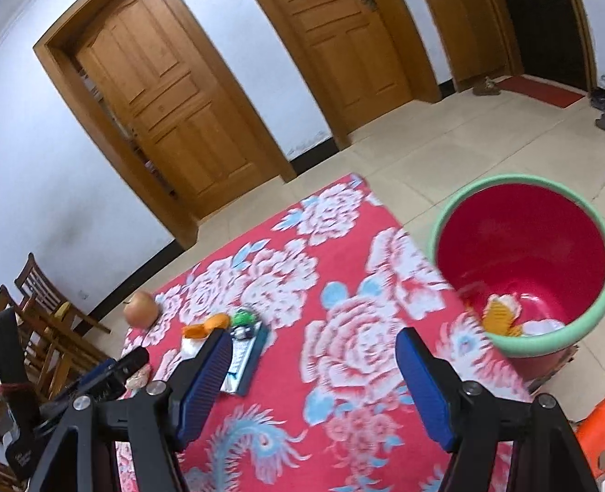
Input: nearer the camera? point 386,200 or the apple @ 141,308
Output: the apple @ 141,308
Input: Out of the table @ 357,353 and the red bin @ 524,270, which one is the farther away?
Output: the red bin
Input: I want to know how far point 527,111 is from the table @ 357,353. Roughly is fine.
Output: 197 cm
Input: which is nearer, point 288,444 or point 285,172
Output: point 288,444
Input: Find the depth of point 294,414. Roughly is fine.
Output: 23 cm
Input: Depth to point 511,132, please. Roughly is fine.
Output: 118 cm
